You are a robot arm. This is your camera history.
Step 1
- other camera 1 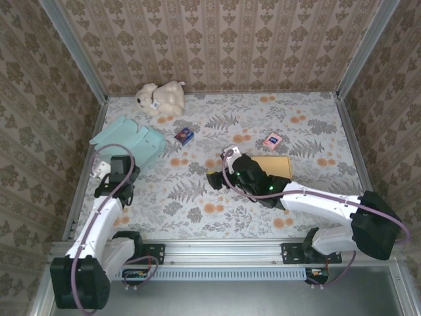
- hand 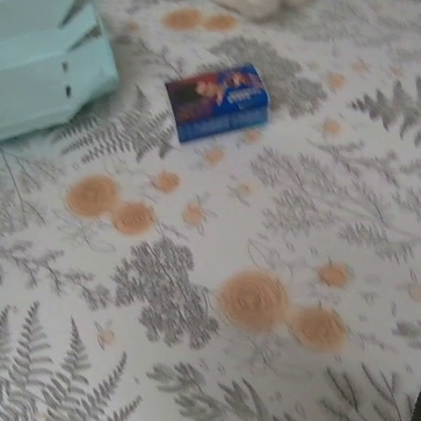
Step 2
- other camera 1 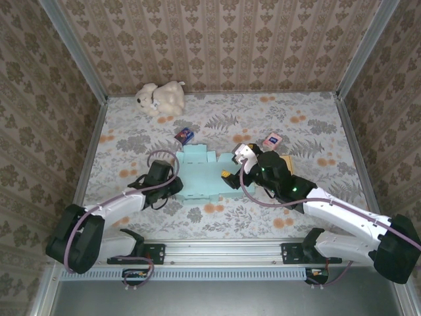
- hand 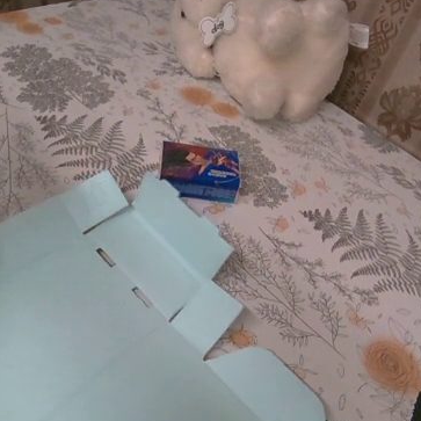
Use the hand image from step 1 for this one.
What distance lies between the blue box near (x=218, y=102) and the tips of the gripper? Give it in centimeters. 28.8 centimeters.
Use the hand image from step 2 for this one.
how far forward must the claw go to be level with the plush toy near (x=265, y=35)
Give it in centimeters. 42.1 centimeters.
